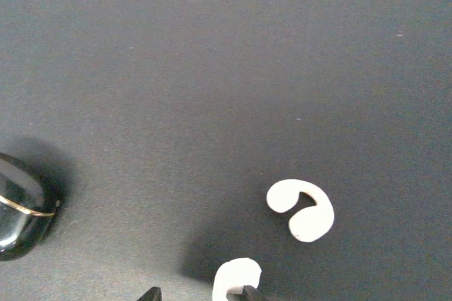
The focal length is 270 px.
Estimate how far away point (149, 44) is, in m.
0.150
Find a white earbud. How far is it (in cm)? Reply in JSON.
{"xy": [311, 222], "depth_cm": 11.3}
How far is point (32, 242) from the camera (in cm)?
12.6
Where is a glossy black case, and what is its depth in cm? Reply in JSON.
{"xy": [0, 231], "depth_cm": 11.9}
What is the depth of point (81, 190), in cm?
14.0
